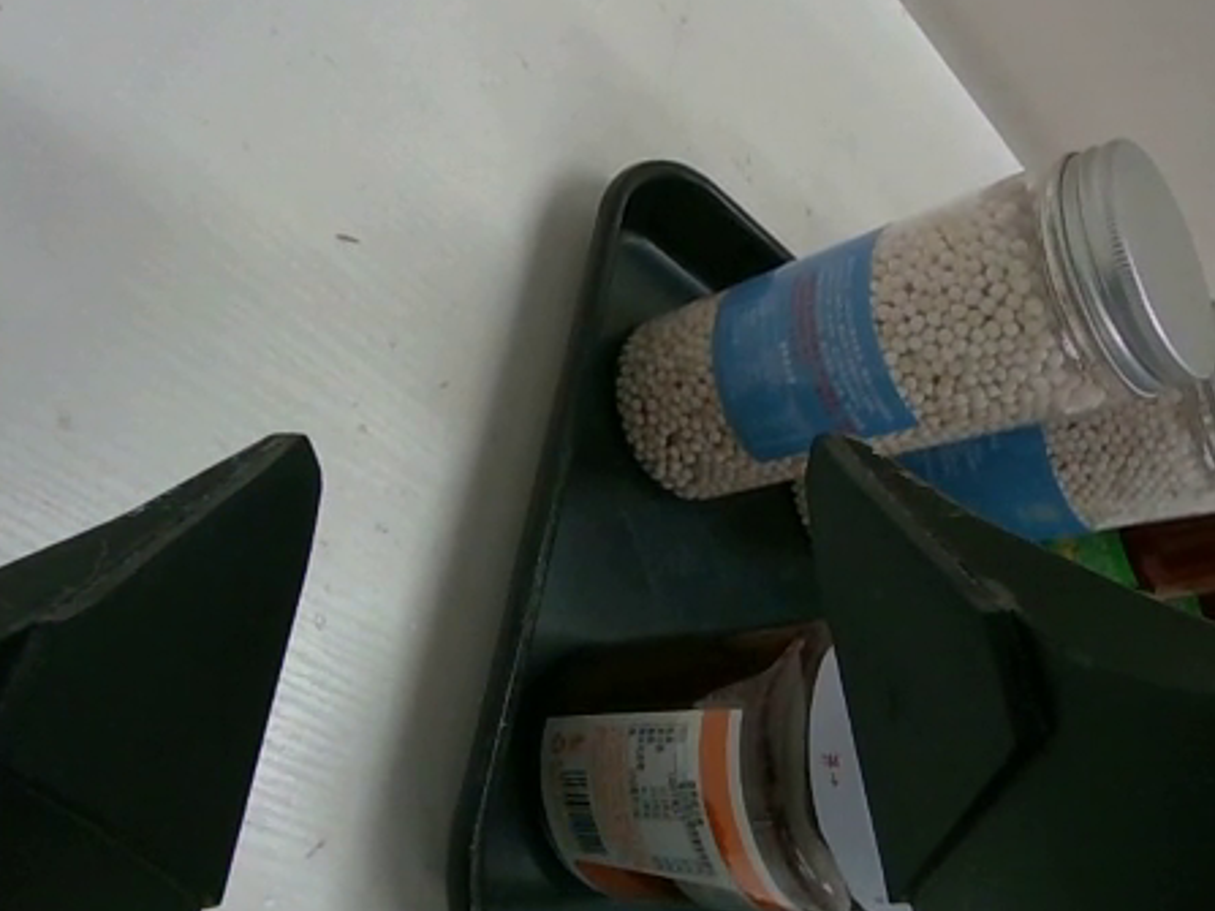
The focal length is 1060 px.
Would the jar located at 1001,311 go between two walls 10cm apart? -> yes
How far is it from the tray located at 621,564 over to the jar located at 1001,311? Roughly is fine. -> roughly 13cm
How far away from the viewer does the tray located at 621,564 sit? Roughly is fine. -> Its depth is about 30cm.
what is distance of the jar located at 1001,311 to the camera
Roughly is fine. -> Roughly 23cm from the viewpoint.
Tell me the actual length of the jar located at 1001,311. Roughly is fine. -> 15cm or so.
